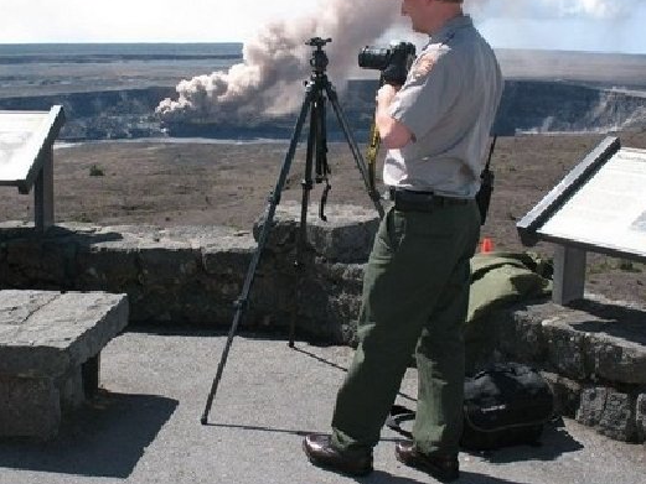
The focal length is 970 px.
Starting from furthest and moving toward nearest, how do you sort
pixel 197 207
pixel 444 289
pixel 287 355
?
pixel 197 207 > pixel 287 355 > pixel 444 289

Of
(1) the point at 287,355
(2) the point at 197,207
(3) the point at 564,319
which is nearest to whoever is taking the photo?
(3) the point at 564,319

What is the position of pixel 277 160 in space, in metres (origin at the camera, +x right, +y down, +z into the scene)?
(-1.62, -2.89, 34.20)

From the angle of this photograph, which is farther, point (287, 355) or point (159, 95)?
point (159, 95)

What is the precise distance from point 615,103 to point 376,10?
2371cm

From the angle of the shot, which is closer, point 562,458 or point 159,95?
point 562,458

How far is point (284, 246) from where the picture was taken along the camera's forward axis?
6.18 m

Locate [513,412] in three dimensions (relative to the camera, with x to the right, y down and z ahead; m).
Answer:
(0.87, 0.78, 4.47)

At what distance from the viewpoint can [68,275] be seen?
20.8ft

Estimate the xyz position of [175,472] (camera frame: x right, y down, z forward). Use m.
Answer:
(-0.63, 0.99, 4.16)

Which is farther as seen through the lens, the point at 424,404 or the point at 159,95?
the point at 159,95

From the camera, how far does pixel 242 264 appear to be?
6258 mm

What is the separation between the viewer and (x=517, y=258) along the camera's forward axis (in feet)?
18.1

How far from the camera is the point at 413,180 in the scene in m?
3.90

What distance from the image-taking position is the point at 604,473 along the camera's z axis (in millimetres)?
4275

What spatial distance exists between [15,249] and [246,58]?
55.2 metres

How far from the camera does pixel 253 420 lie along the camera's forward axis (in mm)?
4804

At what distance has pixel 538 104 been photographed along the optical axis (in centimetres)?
6833

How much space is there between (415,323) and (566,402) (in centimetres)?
127

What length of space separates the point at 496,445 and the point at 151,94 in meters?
62.6

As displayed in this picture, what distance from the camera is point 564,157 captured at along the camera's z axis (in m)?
26.0

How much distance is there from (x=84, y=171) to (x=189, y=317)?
26700mm

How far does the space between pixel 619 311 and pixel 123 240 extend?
127 inches
